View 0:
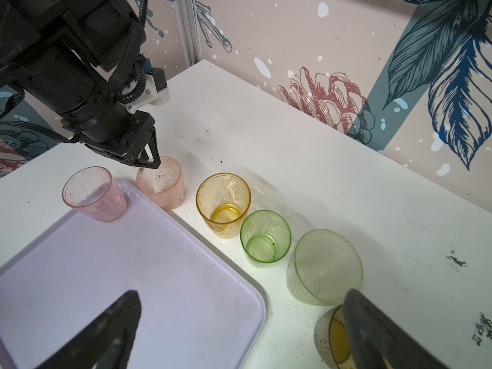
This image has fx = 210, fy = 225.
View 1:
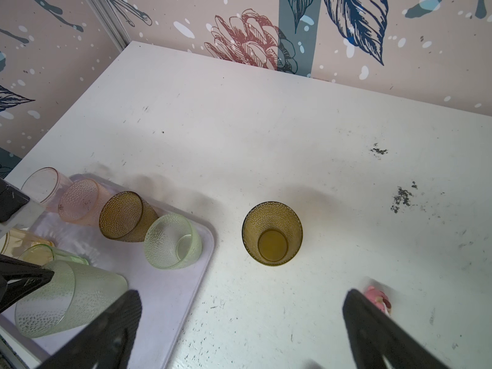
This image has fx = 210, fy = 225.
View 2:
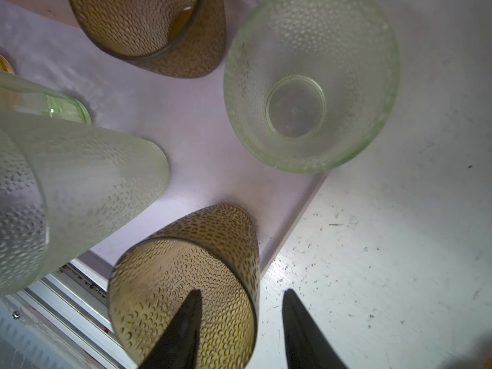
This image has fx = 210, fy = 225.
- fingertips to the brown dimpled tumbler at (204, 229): Left: 1.9 cm, up: 1.8 cm, forward: 2.4 cm.
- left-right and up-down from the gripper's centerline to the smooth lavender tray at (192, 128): Left: 4.2 cm, up: 4.4 cm.
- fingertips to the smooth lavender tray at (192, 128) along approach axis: 12.1 cm.
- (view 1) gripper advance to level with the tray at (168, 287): 17.3 cm.
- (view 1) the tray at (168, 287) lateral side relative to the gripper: Left.
